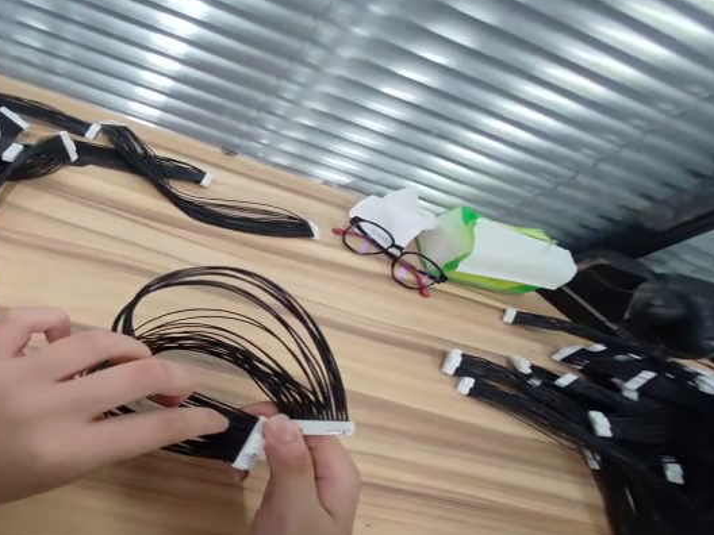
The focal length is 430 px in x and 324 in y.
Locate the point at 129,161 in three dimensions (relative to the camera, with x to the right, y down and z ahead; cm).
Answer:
(-21.4, -14.5, 39.8)

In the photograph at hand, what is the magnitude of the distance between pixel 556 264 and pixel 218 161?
398 millimetres

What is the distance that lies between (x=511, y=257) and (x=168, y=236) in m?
0.392

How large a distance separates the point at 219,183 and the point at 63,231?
193 mm

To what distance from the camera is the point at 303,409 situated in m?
0.195

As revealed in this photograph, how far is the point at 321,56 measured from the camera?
341.8 cm

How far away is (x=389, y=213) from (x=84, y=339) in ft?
1.468

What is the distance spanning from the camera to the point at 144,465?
8.29 inches

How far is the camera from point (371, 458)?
32.6 centimetres

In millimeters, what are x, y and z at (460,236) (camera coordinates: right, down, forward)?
(95, -39, 554)

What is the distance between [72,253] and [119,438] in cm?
24.0

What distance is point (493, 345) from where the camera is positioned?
0.529 m

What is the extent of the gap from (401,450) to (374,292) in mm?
202

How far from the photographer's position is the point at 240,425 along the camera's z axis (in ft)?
0.599

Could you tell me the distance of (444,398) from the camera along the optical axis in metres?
0.415

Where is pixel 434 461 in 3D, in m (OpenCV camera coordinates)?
(0.059, 0.200, 0.360)

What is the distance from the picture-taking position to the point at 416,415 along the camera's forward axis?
1.248ft

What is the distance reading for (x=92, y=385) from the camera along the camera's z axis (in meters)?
0.118
